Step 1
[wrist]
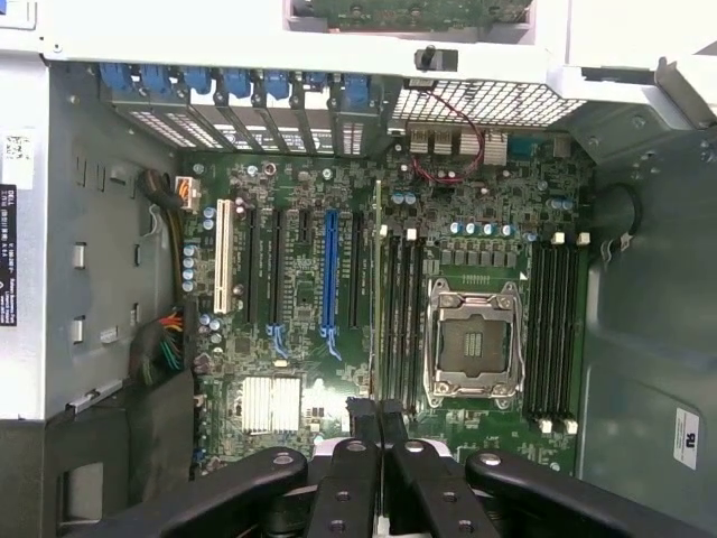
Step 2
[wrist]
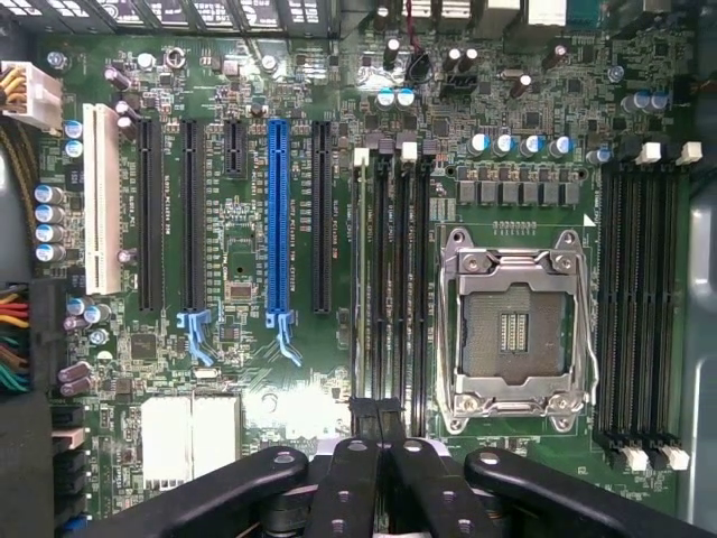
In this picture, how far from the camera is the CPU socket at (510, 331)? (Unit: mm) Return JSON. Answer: {"estimate_mm": 220}
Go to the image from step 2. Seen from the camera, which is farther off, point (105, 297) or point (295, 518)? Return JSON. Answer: {"estimate": "point (105, 297)"}
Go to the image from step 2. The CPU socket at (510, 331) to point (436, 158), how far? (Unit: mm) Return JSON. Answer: {"estimate_mm": 94}
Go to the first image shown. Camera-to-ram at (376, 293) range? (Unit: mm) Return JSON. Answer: {"estimate_mm": 345}
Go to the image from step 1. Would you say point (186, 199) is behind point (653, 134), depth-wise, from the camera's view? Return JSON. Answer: {"estimate": true}
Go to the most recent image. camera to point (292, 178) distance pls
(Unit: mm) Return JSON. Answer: {"estimate_mm": 215}
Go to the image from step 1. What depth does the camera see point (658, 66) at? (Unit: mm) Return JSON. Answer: {"estimate_mm": 214}
